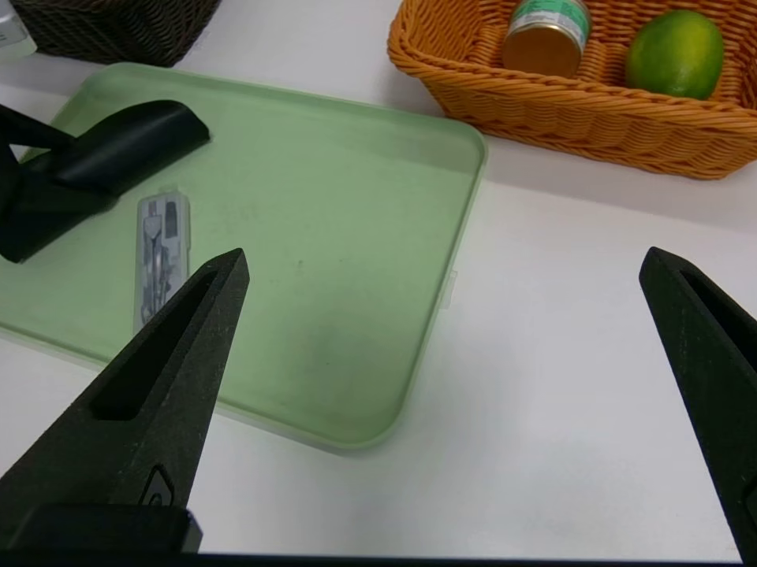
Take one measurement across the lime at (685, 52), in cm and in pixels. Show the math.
True size ~ 6.2 cm
Opposite edges: (632, 44), (722, 59)
Apparent size = sqrt((722 - 632)**2 + (59 - 44)**2) = 91 px
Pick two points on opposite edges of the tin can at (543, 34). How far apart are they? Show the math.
True size ~ 6.0 cm
Opposite edges: (507, 29), (586, 40)
Apparent size = sqrt((586 - 507)**2 + (40 - 29)**2) = 80 px
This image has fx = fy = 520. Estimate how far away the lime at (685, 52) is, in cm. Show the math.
Depth = focal length * true size / apparent size = 520 * 6.2 / 91 = 35.4 cm
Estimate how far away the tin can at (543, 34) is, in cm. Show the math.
Depth = focal length * true size / apparent size = 520 * 6.0 / 80 = 39.0 cm
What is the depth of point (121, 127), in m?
0.40
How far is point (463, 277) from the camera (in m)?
0.36
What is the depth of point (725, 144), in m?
0.33
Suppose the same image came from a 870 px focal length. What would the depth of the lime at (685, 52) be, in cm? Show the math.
Depth = focal length * true size / apparent size = 870 * 6.2 / 91 = 59.3 cm
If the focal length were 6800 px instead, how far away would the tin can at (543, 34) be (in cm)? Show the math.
Depth = focal length * true size / apparent size = 6800 * 6.0 / 80 = 510.0 cm
